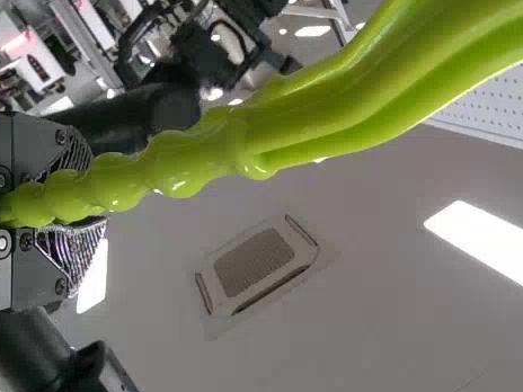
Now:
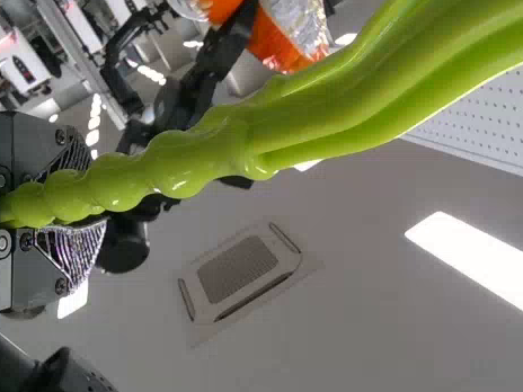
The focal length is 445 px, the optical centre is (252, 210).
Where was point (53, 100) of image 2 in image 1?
[68, 98]
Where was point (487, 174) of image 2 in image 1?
[508, 161]
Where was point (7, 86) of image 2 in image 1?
[22, 85]
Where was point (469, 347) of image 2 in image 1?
[492, 338]
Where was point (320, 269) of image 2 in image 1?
[338, 261]
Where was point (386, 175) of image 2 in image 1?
[403, 165]
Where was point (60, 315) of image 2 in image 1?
[79, 310]
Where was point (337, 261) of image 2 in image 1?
[355, 253]
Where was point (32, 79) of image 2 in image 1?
[46, 77]
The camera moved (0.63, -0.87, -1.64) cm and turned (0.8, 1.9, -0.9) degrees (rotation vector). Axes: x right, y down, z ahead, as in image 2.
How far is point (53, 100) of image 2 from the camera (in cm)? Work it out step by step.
Match in image 1: (68, 98)
Lens distortion: small
Corrected for the turn = (68, 98) rotated by (-0.8, -1.9, 0.9) degrees = (53, 100)
Shift in x = 53 − 53 = 0 px, too small to triangulate
Estimated depth ≈ 612.0 cm
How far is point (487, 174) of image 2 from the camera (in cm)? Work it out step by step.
Match in image 1: (508, 161)
Lens distortion: small
Corrected for the turn = (508, 161) rotated by (-0.8, -1.9, 0.9) degrees = (489, 172)
Shift in x = 489 − 487 = 2 px, too small to triangulate
Estimated depth ≈ 275.1 cm
